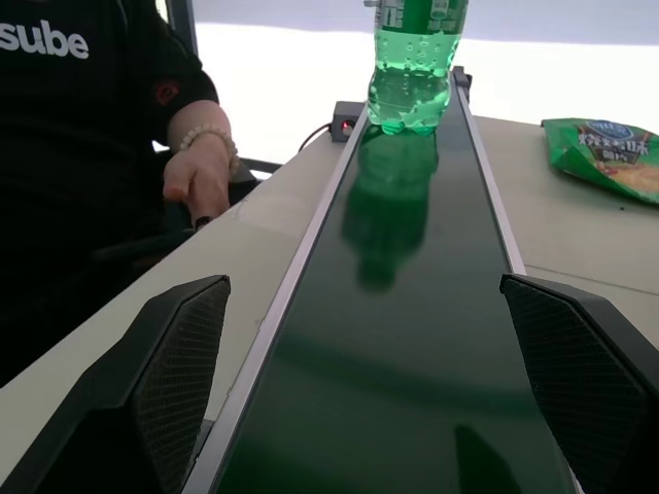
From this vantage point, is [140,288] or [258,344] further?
[140,288]

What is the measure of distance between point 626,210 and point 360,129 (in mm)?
253

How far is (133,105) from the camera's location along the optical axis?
0.589 metres

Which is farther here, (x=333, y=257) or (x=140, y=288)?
(x=140, y=288)

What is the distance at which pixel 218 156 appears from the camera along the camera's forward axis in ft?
1.605

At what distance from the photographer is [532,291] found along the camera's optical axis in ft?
0.290

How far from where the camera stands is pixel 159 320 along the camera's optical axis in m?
0.072

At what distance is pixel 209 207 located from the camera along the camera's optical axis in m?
0.414

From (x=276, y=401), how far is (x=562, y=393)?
0.069m

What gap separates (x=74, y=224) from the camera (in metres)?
0.479

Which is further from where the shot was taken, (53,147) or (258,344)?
(53,147)

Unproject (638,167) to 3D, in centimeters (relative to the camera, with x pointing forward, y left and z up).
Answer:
(38.9, -30.3, 8.1)

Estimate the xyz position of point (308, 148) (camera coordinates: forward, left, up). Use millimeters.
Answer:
(485, 24, 121)

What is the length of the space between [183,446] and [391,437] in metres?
0.050

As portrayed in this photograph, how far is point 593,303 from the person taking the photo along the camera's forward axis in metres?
0.074

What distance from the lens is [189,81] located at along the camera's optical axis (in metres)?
0.629

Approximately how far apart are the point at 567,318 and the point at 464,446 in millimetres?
43

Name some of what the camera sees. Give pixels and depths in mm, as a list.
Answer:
- bottle (411, 62): 266 mm
